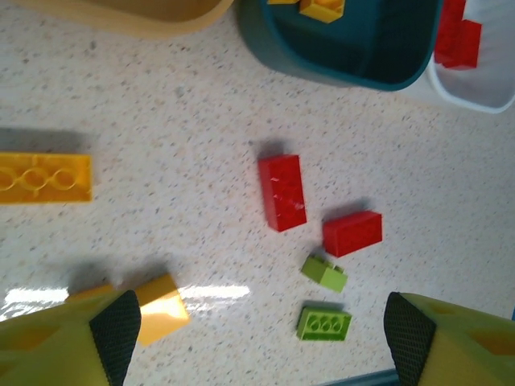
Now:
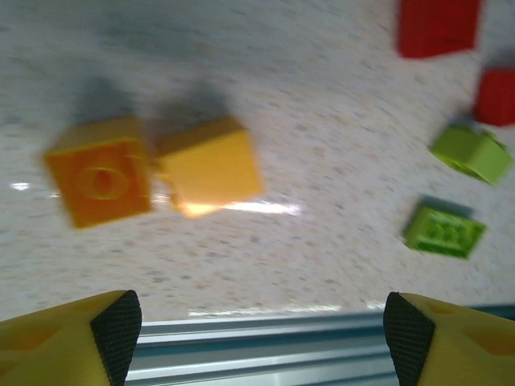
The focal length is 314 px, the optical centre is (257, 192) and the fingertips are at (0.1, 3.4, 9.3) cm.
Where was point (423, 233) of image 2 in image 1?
[309, 327]
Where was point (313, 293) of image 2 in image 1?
[237, 384]
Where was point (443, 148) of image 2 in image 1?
[308, 271]
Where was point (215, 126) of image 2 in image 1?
[159, 283]
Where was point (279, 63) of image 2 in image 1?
[196, 240]
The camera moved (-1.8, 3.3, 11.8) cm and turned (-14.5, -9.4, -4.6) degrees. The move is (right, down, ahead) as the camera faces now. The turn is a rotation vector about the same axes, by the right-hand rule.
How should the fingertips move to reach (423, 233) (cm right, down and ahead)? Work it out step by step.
In image 1: (309, 327)
Lens distortion: small
With the camera's turn undone = (309, 327) rotated by (14.5, 9.4, 4.6) degrees = (350, 249)
Disparity in x = 350 - 423 = -73 px
Pixels from centre = 350 - 257 = 93 px
Depth = (focal length · move right - pixels from centre · move ahead) / disparity = (314 · (-1.8) - 93 · 11.8) / (-73) = (-565.2 - 1097.4) / (-73) = -1662.6 / (-73) = 22.8 cm
Right of the camera = (x - centre x) · depth / focal length = (423 - 257) · 22.8 / 314 = 12.1 cm
Down from the camera = (y - centre y) · depth / focal length = (233 - 192) · 22.8 / 314 = 3.0 cm
From the fingertips = (right, down, depth) - fingertips = (12.1, 3.0, 22.8) - (0.1, 3.4, 9.3) = (12.0, -0.4, 13.5) cm
If I closed now, would that point be between the fingertips? no
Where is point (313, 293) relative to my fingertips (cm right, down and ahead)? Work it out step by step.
In image 1: (237, 384)
Lens distortion: small
With the camera's turn undone = (237, 384) rotated by (14.5, 9.4, 4.6) degrees = (277, 288)
Disparity in x = 277 - 313 = -36 px
Pixels from centre = 277 - 257 = 20 px
Depth = (focal length · move right - pixels from centre · move ahead) / disparity = (314 · (-1.8) - 20 · 11.8) / (-36) = (-565.2 - 236) / (-36) = -801.2 / (-36) = 22.3 cm
Right of the camera = (x - centre x) · depth / focal length = (313 - 257) · 22.3 / 314 = 4.0 cm
Down from the camera = (y - centre y) · depth / focal length = (293 - 192) · 22.3 / 314 = 7.2 cm
From the fingertips = (right, down, depth) - fingertips = (4.0, 7.2, 22.3) - (0.1, 3.4, 9.3) = (3.9, 3.8, 13.0) cm
If I closed now, would that point be between the fingertips? no
